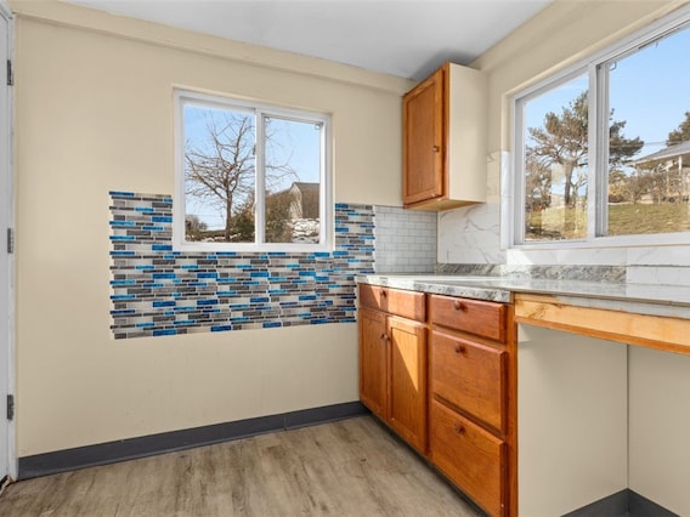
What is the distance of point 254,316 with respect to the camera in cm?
250

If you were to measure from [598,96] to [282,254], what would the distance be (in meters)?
2.00

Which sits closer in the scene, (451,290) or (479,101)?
(451,290)

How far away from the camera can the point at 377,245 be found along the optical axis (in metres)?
2.86

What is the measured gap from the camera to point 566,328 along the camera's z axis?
1264mm

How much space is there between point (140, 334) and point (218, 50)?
5.84 feet

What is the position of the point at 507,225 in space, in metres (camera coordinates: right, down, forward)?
(1.04, -0.21, 2.45)

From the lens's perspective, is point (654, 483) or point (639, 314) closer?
point (639, 314)

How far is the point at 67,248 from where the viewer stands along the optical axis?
2095mm

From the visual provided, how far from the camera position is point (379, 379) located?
242 cm

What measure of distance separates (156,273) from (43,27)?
4.67ft

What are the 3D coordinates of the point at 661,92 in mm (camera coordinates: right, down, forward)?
(1431, -750, 1720)

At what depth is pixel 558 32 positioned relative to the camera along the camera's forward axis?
2067 mm

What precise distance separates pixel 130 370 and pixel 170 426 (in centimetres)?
41

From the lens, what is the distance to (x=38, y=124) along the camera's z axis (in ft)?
6.70

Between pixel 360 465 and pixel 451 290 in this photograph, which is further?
pixel 360 465

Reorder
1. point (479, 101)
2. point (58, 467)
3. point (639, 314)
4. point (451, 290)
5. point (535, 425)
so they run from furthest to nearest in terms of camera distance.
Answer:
1. point (479, 101)
2. point (58, 467)
3. point (451, 290)
4. point (535, 425)
5. point (639, 314)

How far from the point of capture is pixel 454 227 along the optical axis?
285 cm

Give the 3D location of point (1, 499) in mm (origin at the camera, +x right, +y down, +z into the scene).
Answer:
(-1605, 1128, 1809)

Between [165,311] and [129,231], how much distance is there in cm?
51

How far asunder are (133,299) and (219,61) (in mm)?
1555

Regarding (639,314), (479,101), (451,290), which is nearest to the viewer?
(639,314)

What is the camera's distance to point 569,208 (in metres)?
2.12
